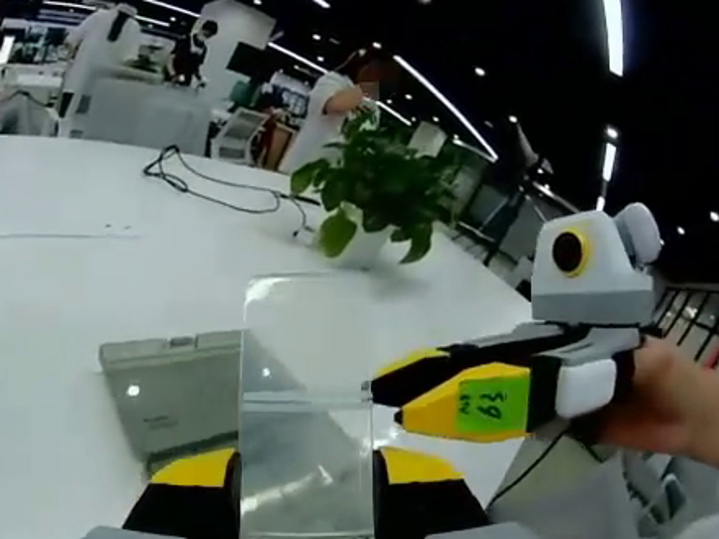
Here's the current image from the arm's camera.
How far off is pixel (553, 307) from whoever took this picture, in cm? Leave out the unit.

18.6

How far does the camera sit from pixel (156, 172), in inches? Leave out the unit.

27.8

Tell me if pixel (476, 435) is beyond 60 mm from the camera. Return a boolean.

true

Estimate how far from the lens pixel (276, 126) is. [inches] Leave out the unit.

163.6

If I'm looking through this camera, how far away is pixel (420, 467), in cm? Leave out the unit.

8.7

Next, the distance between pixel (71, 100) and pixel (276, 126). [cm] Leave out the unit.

324.6

